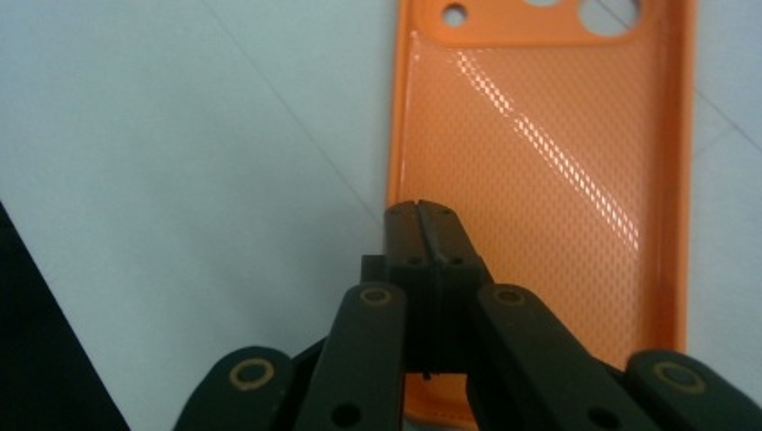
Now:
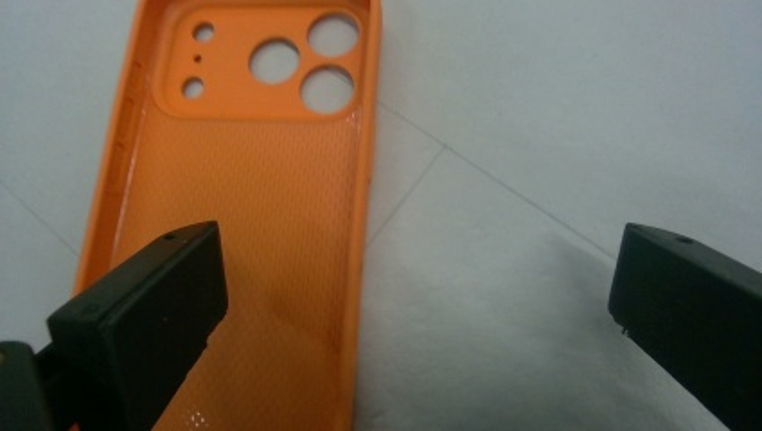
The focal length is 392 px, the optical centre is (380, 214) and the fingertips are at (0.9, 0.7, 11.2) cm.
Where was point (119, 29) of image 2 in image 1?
out of view
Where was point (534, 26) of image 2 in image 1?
out of view
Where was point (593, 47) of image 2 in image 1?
out of view
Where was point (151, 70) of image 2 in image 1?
[411, 0]
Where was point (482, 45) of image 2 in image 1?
out of view
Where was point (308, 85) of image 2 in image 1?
[583, 5]
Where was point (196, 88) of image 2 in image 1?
[457, 15]
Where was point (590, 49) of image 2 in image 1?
out of view
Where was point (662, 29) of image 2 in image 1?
out of view
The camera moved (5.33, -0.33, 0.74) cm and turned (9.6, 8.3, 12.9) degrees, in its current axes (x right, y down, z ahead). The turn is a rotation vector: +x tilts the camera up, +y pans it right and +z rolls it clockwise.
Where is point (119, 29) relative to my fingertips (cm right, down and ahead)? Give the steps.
Match in image 1: out of view, so can't triangulate
Depth by eye ~ 13.5 cm
Right of the camera ~ -9.1 cm
Down from the camera ~ -6.5 cm
Offset = (right, down, depth) - fingertips = (-9.1, -6.5, 13.5) - (0.9, 0.7, 11.2) = (-10.0, -7.2, 2.3) cm
Between the fingers? no
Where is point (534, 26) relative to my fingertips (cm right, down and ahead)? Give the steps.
Match in image 1: out of view, so can't triangulate
Depth by eye ~ 12.2 cm
Right of the camera = (x - centre x) * depth / focal length = (534 - 380) * 12.2 / 392 = 4.8 cm
Down from the camera = (y - centre y) * depth / focal length = (26 - 214) * 12.2 / 392 = -5.9 cm
Offset = (right, down, depth) - fingertips = (4.8, -5.9, 12.2) - (0.9, 0.7, 11.2) = (3.9, -6.6, 1.0) cm
Between the fingers? no
